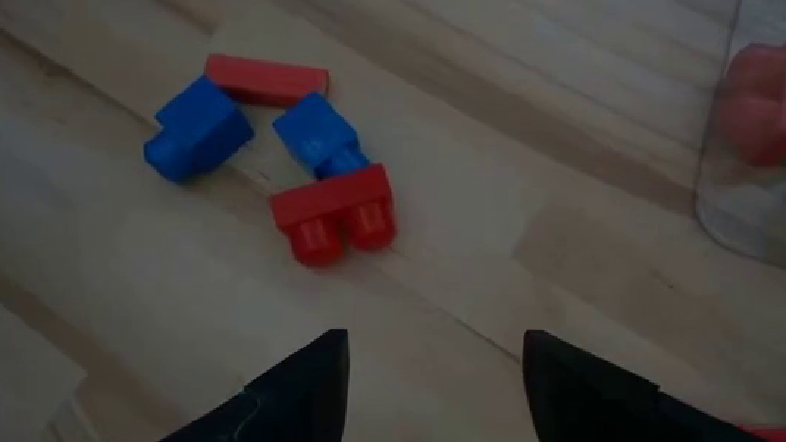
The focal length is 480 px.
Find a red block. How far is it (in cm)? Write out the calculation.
Pixel: (265, 82)
Opposite edges: (207, 75), (324, 92)
Span in the image = sqrt((324 - 207)^2 + (92 - 75)^2) = 118 px
True span: about 7.5 cm
Distance = focal length * true span / span in the image = 480 * 7.5 / 118 = 30.5 cm
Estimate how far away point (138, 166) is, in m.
0.297
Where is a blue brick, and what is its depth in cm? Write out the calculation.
Pixel: (206, 132)
Opposite edges: (156, 168), (233, 100)
Span in the image = sqrt((233 - 156)^2 + (168 - 100)^2) = 103 px
True span: about 5.8 cm
Distance = focal length * true span / span in the image = 480 * 5.8 / 103 = 27.0 cm
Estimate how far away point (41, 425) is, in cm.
26.3
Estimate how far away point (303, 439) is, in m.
0.070
